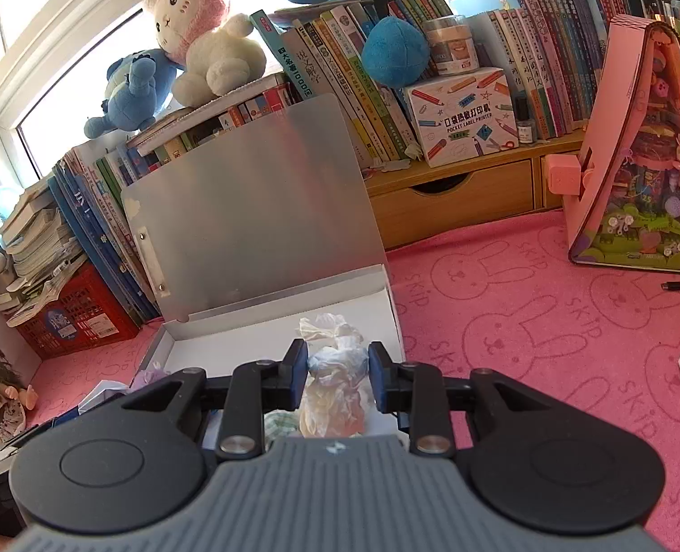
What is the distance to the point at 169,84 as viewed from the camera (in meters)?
0.397

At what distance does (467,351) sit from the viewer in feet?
0.879

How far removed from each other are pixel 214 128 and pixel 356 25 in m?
0.216

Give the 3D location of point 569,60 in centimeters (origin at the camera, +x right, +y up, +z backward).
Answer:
(29.9, 27.6, -28.8)

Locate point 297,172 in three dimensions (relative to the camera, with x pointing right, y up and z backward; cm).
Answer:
(-4.6, 11.2, -34.9)

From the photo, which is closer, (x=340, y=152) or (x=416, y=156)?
(x=340, y=152)

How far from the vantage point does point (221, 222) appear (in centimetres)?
38.3

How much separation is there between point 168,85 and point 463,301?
497mm

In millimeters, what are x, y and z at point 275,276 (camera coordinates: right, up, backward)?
(-77, -1, -398)

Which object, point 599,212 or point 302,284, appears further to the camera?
point 302,284

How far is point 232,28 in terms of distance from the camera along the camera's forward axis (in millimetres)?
321

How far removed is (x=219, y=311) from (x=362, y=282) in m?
0.175

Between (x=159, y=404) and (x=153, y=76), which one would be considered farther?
(x=153, y=76)

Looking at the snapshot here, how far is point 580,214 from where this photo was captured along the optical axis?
0.268 m

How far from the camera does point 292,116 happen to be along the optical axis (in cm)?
32.5

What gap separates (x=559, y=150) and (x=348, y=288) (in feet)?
1.011

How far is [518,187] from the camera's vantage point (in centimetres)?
35.6

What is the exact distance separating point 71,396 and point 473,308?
592mm

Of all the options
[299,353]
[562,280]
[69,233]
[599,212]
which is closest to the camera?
[299,353]

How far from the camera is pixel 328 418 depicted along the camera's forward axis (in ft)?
0.410

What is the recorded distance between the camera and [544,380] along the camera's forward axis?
0.217 metres

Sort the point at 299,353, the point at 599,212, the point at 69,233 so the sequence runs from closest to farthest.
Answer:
the point at 299,353, the point at 599,212, the point at 69,233

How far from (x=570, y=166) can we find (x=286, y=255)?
33.0 cm
